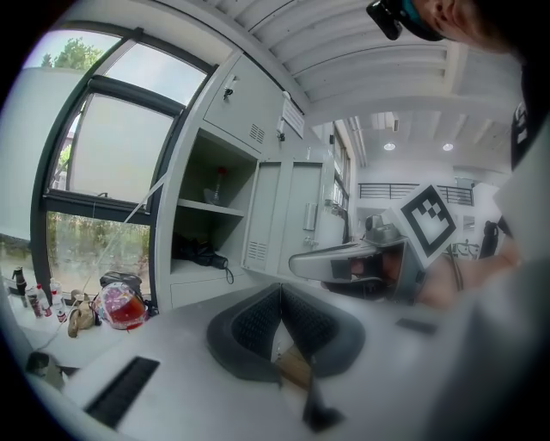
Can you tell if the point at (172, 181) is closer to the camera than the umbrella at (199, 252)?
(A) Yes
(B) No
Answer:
A
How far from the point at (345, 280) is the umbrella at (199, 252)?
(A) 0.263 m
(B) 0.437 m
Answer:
B
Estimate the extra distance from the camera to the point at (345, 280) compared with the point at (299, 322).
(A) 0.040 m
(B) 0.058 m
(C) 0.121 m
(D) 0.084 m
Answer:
A
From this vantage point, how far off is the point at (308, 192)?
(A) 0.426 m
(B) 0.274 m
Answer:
A
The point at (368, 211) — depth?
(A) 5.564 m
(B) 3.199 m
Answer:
A
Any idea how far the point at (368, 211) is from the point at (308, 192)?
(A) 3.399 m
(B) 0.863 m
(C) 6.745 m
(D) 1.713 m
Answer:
C
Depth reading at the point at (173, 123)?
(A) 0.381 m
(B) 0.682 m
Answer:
B
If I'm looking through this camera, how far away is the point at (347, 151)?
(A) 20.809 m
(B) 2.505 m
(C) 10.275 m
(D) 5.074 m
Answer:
D
